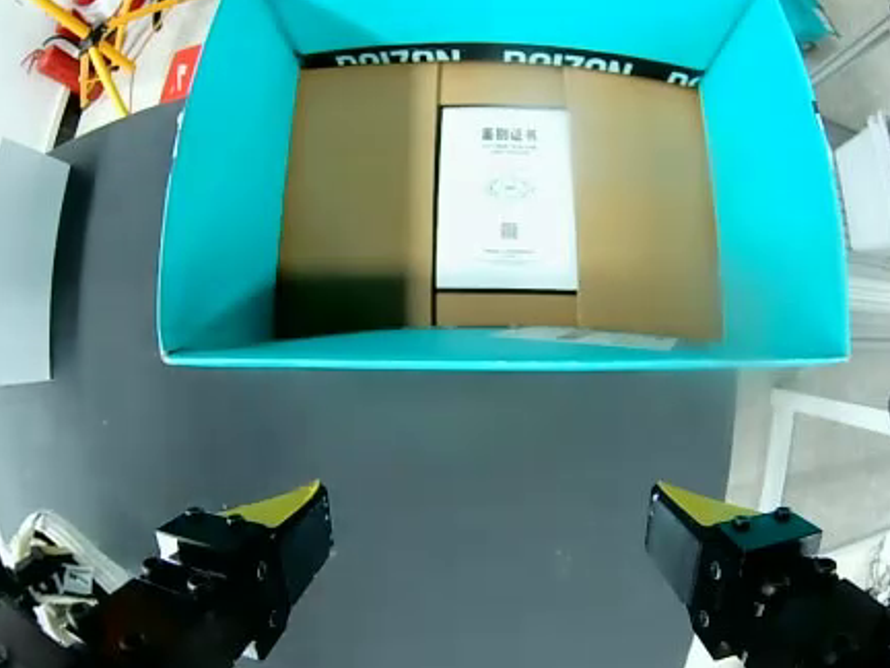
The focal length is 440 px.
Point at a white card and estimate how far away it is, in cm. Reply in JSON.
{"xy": [505, 198], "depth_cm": 34.8}
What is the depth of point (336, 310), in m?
0.342
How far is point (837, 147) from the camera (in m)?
0.367
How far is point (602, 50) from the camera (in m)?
0.312
